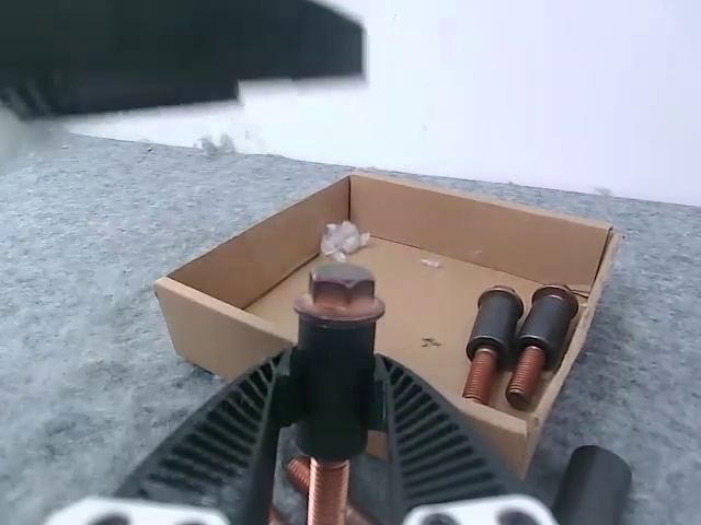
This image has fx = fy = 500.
Looking at this photo, what's the depth of the cardboard box at (219, 323) (millimetres)? Tell me briefly. Close to 196 mm.
Is pixel (67, 427) nearer the camera than pixel (193, 240), or is it the reverse? Tell me briefly. Going with pixel (67, 427).
Depth of pixel (408, 301) from the viewer (millimetres)? Tell me briefly. It's roughly 271 mm from the lens.
How distant is pixel (204, 237) from the cardboard box at (219, 323) (millimetres)? Tell me briefly. About 170 mm apart.
Which is the more distant of pixel (168, 403) and pixel (615, 141)? Tell me briefly. My answer is pixel (615, 141).
